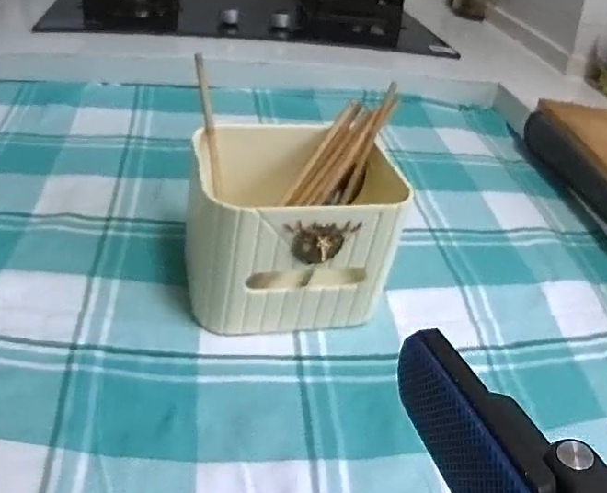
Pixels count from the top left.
- Work out whether the teal-and-white checked cloth @ (72, 445) or the cream-coloured ribbed plastic utensil box @ (297, 247) is the more distant one.
a: the cream-coloured ribbed plastic utensil box
b: the teal-and-white checked cloth
- a
- If I'm looking through this camera, how far away is point (188, 374)?
a: 162.9 cm
b: 102.3 cm
c: 40.4 cm
d: 64.3 cm
- c
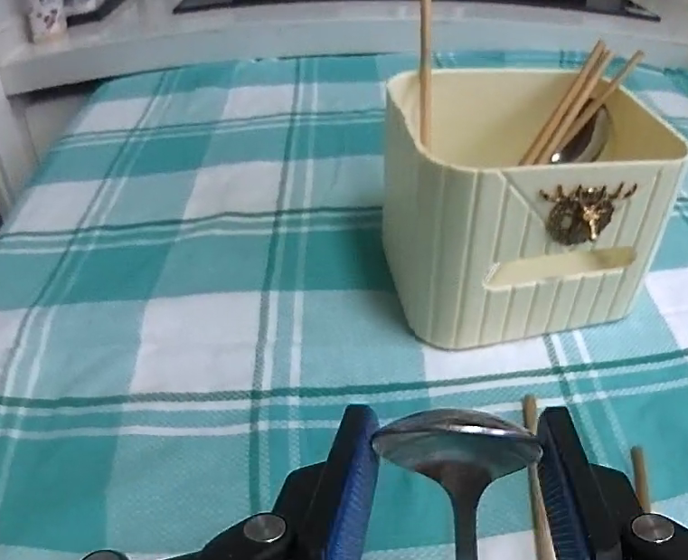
- Work out whether the spoon @ (458, 451) or point (490, 260) is the more distant one.
a: point (490, 260)
b: the spoon @ (458, 451)
- a
- If I'm looking through this camera, how far away is point (31, 247)?
a: 41.0 cm
b: 63.7 cm
c: 98.9 cm
- a
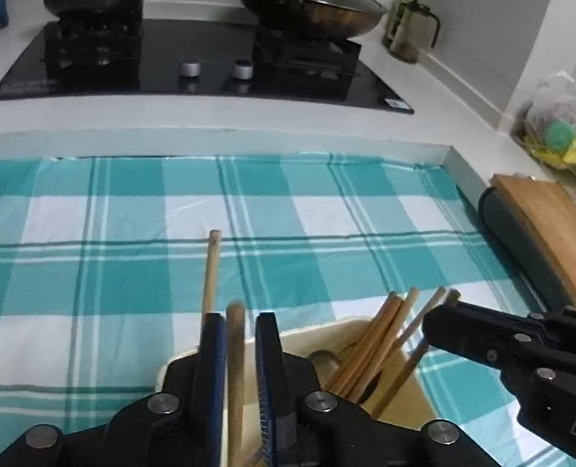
- Work out whether point (50, 110) or the lidded wok @ (309, 0) is the more distant one.
a: point (50, 110)
b: the lidded wok @ (309, 0)
- b
- If I'm looking through this camera, how far away is the cream container @ (360, 333)?
a: 26.1 cm
b: 37.4 cm
- a
